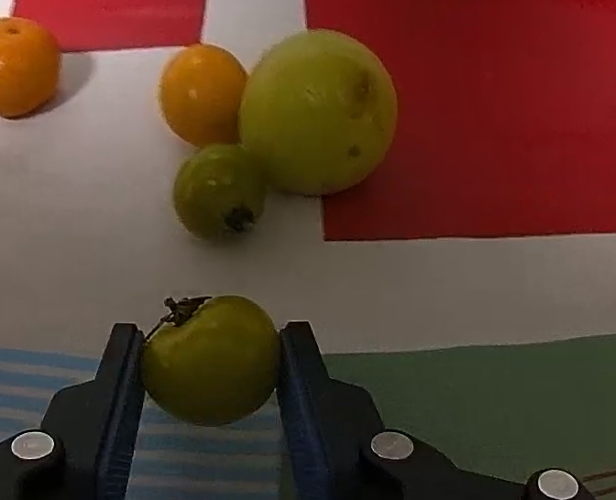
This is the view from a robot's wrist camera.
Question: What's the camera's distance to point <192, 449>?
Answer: 13.0 cm

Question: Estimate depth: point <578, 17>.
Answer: 24.5 cm

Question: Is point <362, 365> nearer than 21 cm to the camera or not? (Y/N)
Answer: Y

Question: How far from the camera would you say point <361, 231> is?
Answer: 17.3 cm

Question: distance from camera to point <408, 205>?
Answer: 18.0 cm

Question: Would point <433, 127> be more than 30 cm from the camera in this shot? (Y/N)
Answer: N

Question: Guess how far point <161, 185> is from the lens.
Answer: 18.1 cm

